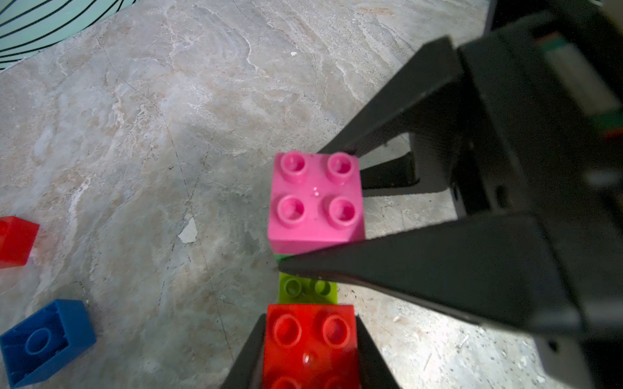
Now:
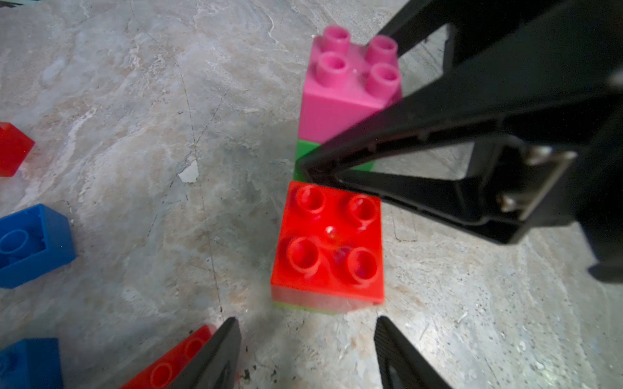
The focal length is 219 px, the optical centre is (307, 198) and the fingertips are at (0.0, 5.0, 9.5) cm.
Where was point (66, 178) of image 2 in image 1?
[75, 258]
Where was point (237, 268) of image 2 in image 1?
[246, 324]
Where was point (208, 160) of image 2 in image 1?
[204, 215]
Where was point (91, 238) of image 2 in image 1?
[107, 316]
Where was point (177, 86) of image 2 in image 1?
[163, 138]
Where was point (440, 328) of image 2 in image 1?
[442, 355]
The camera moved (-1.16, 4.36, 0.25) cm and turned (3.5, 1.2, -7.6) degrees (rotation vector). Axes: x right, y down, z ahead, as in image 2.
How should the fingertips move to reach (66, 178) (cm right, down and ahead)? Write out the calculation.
Match in image 1: (75, 258)
Lens distortion: small, but non-square pixels can throw off triangulation
Depth ~ 16.3 cm
Right of the camera = (x - centre x) * depth / focal length = (66 - 307) * 16.3 / 219 = -17.9 cm
Down from the camera = (y - centre y) * depth / focal length = (178 - 198) * 16.3 / 219 = -1.5 cm
From the fingertips = (right, down, depth) - fingertips = (-17.9, -1.5, 16.3) - (0.0, 5.0, 9.5) = (-17.9, -6.5, 6.8) cm
If I closed now, would that point be between the fingertips? no
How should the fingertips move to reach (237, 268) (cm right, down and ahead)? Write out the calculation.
Match in image 1: (246, 324)
Lens distortion: small
Without the rotation = (246, 324) rotated by (-3.5, -1.2, 7.6) degrees = (221, 333)
Disparity in y = 333 - 268 = 65 px
Pixels from centre = 333 - 198 = 135 px
Depth = (focal length * move down - pixels from centre * move ahead) / disparity = (219 * 4.36 - 135 * 0.25) / 65 = (954.84 - 33.75) / 65 = 921.09 / 65 = 14.2 cm
Right of the camera ~ -4.5 cm
Down from the camera ~ 4.3 cm
From the fingertips = (right, down, depth) - fingertips = (-4.5, 4.3, 14.2) - (0.0, 5.0, 9.5) = (-4.5, -0.7, 4.7) cm
If I closed now, would that point be between the fingertips? no
